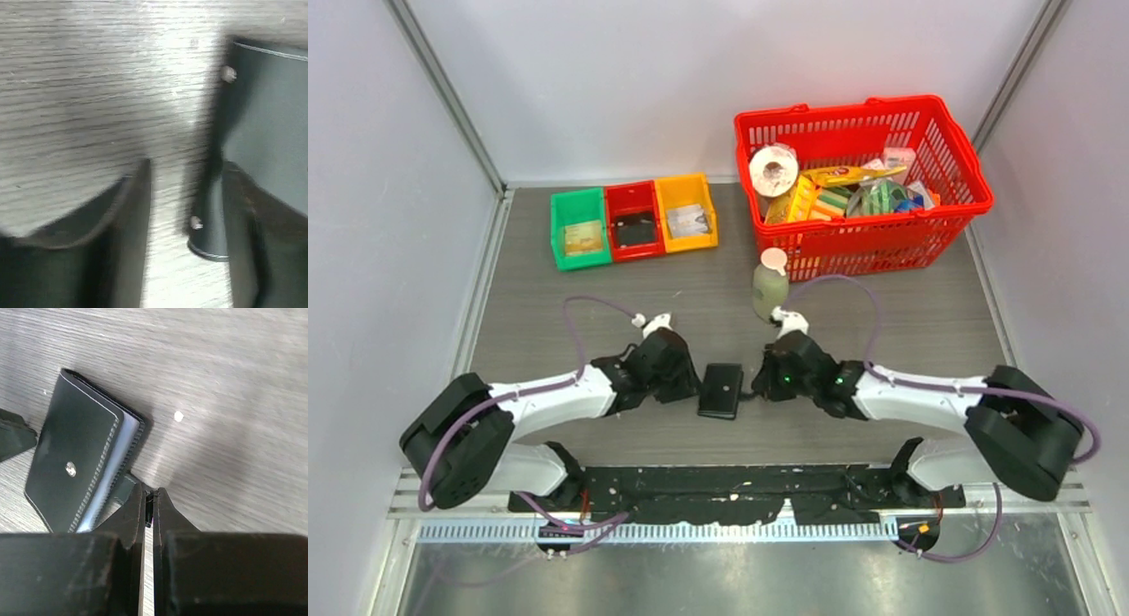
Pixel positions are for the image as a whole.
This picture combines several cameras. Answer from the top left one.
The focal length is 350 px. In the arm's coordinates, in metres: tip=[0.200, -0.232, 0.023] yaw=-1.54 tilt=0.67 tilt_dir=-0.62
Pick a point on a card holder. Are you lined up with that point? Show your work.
Card holder: at (298, 116)
Where the gripper would land if it went straight down: (175, 159)
Error right in the image ≈ 0.050 m
Error up in the image ≈ 0.019 m
Image right, in the arm's axes = (cos(yaw), sin(yaw)) = (cos(-1.54), sin(-1.54)) = (0.031, -1.000)
Image up, in the arm's axes = (-sin(yaw), cos(yaw)) = (1.000, 0.031)
Move = error right × image right + error up × image up = 0.050 × (0.031, -1.000) + 0.019 × (1.000, 0.031) = (0.021, -0.049) m
Goal = tip + move = (0.200, -0.232) + (0.021, -0.049) = (0.221, -0.281) m
Length of the move = √(0.021² + (-0.049)²) = 0.053 m
Lined up (within 0.02 m)? 0.053 ≥ 0.02, so no
